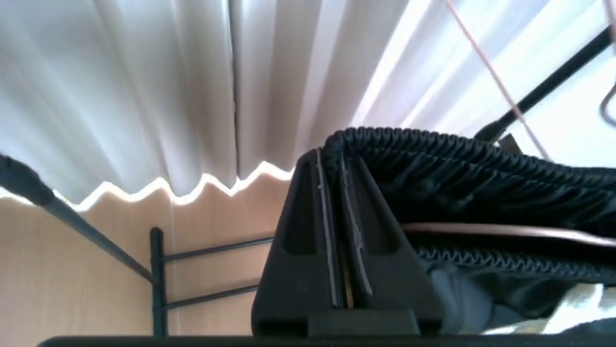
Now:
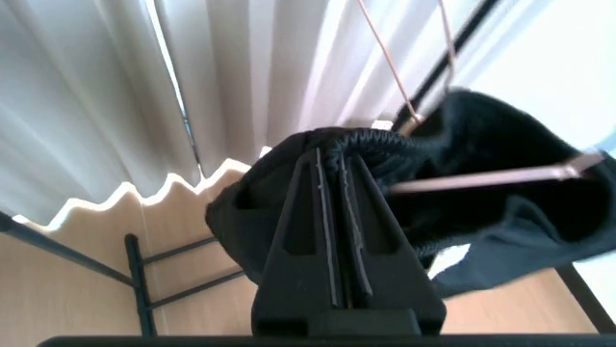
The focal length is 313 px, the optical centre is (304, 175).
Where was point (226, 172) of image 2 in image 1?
[260, 175]
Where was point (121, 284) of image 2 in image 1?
[141, 278]
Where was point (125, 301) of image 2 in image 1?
[142, 296]
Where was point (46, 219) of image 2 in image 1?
[79, 198]
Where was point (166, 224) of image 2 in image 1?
[194, 222]
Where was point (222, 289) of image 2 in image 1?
[241, 300]
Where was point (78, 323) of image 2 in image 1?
[92, 312]
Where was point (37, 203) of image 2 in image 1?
[73, 182]
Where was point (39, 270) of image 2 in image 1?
[64, 251]
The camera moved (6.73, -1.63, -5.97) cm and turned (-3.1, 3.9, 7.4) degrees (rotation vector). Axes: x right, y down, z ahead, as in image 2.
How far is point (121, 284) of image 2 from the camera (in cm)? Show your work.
Same point in image 1: (141, 278)
Lens distortion: small
Without the rotation = (141, 278) rotated by (3.1, -3.9, -7.4) degrees = (130, 285)
Parallax in x = 130 - 121 = 9 px, too small to triangulate
Estimated depth: about 118.8 cm
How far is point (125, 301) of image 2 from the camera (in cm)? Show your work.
Same point in image 1: (142, 296)
Lens distortion: small
Without the rotation = (142, 296) rotated by (3.1, -3.9, -7.4) degrees = (134, 302)
Parallax in x = 134 - 125 = 9 px, too small to triangulate
Estimated depth: about 116.0 cm
